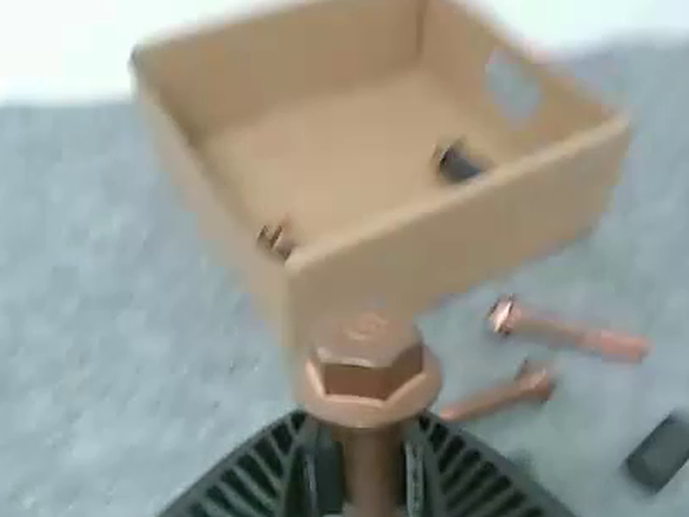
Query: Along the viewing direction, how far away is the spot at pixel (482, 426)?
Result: About 32.5 centimetres.
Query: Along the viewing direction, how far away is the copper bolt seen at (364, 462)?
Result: About 11.9 centimetres.
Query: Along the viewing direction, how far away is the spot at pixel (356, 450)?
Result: About 11.8 centimetres.
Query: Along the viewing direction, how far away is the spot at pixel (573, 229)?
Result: About 39.6 centimetres.
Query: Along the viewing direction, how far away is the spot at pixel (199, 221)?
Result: About 40.9 centimetres.
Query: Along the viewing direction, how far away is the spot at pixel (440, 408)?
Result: About 33.1 centimetres.
